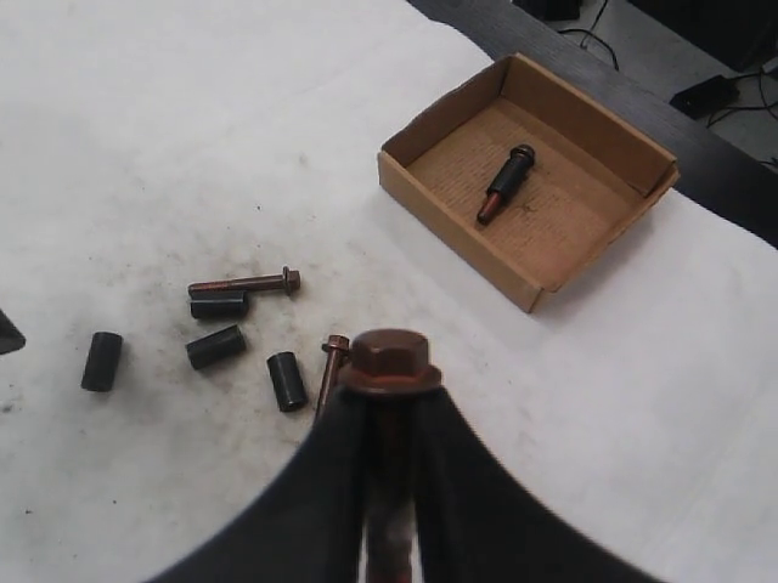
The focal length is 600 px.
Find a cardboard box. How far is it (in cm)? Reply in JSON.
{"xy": [456, 231], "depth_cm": 41.2}
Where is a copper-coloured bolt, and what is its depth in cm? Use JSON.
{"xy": [389, 362], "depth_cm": 11.1}
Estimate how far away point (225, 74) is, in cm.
51.0
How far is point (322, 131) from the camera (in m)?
0.484
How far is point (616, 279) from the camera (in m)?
0.427
